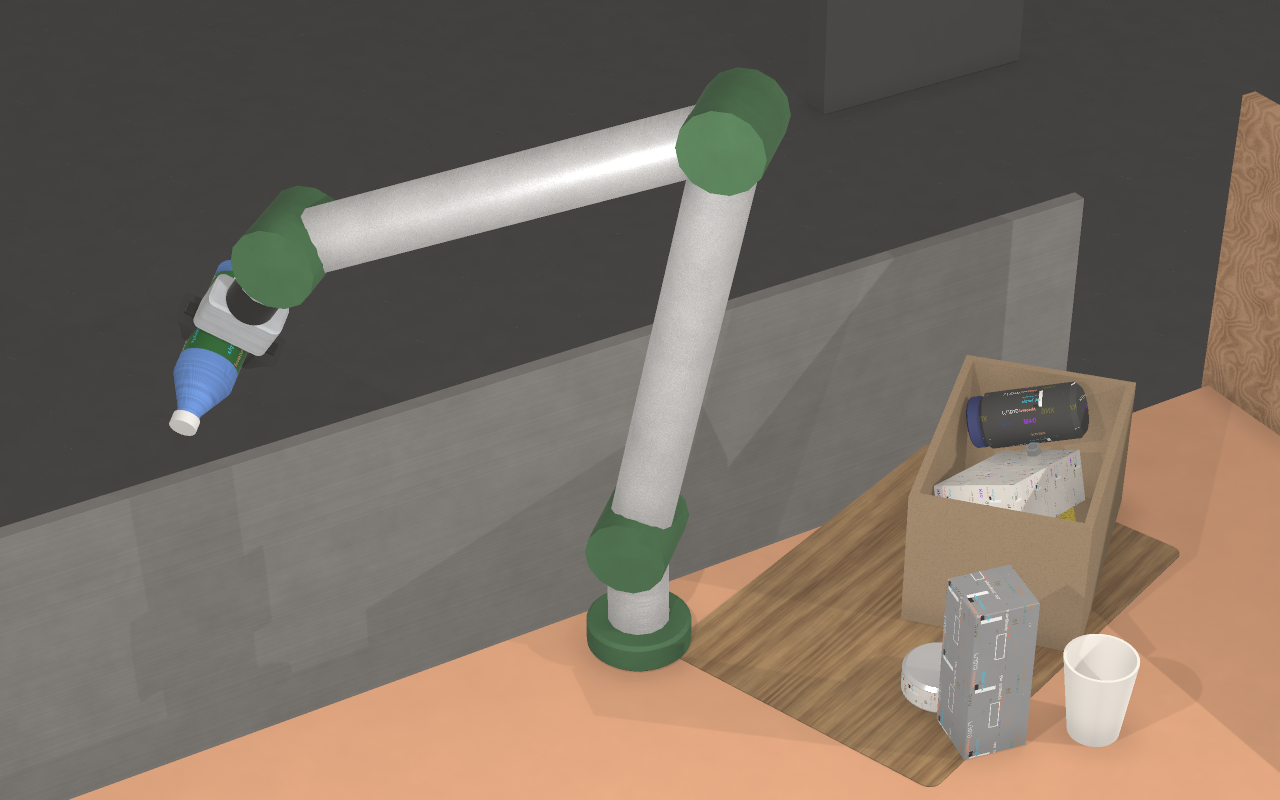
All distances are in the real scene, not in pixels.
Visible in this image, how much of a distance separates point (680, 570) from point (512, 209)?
98.2 cm

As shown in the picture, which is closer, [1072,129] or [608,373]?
[608,373]

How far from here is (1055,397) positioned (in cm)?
274.3

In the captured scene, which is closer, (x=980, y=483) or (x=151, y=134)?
(x=980, y=483)

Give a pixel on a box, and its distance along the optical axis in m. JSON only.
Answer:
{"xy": [987, 661], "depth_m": 2.426}

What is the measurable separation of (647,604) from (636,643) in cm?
4.6

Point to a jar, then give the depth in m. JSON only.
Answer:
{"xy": [1028, 415], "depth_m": 2.752}

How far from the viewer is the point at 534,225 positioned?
5.091m

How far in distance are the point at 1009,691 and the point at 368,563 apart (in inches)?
33.33

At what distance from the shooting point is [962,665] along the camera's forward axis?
8.026 feet

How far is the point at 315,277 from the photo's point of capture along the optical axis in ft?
7.763

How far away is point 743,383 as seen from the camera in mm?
3080

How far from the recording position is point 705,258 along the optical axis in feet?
7.635

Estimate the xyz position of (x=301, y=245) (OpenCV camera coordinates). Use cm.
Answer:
(-33.3, -15.2, 234.9)

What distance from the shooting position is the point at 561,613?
311.6 cm

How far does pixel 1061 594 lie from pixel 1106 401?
29.8cm

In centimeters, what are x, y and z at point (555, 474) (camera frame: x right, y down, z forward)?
(-10.6, 9.3, 299.2)

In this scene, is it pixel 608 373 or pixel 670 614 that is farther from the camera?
pixel 608 373

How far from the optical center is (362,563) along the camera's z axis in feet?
9.525
